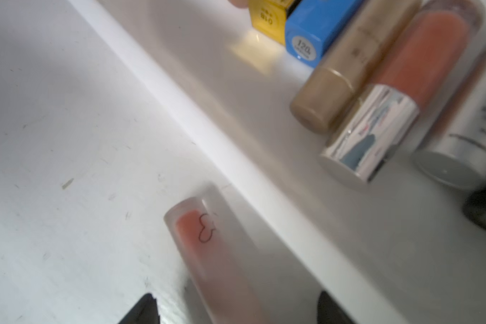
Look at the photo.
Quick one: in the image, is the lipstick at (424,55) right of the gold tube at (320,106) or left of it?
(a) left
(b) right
(b)
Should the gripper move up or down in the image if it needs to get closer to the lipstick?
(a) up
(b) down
(a)
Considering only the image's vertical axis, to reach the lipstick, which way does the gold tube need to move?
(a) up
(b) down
(a)
